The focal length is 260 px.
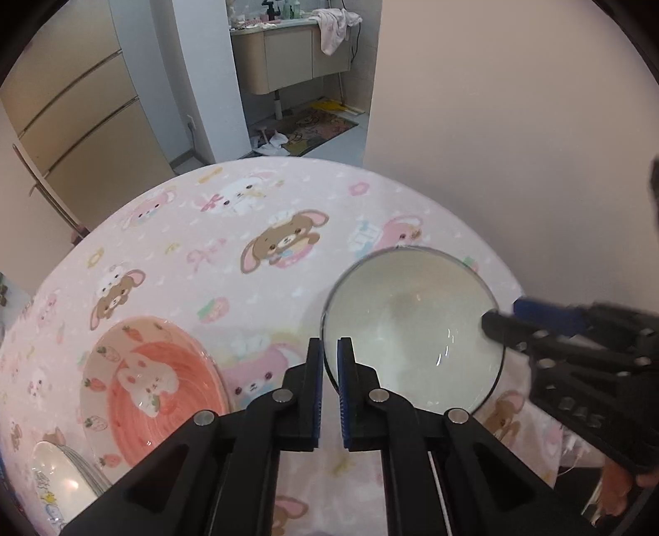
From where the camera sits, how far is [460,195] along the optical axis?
365mm

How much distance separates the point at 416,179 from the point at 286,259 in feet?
0.999

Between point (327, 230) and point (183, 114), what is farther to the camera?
point (183, 114)

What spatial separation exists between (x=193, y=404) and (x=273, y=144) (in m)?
1.650

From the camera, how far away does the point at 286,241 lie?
242mm

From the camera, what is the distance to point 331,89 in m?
1.791

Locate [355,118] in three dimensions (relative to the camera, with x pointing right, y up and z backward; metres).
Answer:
(0.199, 1.144, -1.714)

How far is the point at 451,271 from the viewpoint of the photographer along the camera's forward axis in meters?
0.162

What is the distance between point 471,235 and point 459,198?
0.504ft

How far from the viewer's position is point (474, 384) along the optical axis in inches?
4.90

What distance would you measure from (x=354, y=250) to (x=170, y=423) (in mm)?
221

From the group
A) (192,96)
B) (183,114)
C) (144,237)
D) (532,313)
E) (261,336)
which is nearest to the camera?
(532,313)

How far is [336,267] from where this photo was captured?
22.7 centimetres

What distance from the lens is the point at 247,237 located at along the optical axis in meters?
0.244

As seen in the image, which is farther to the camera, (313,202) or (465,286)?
(313,202)

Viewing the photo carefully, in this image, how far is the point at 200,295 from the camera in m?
0.212

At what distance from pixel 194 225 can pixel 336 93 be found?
211.0cm

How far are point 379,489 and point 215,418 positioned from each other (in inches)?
6.09

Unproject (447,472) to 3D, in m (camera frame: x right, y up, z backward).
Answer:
(0.031, -0.053, -0.046)

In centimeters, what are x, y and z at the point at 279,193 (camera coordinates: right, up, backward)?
(-5.6, 8.4, -27.6)

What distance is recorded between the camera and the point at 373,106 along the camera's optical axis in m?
0.370

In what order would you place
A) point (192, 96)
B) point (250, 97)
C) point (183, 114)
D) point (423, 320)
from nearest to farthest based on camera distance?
point (423, 320), point (192, 96), point (183, 114), point (250, 97)

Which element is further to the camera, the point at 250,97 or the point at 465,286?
the point at 250,97
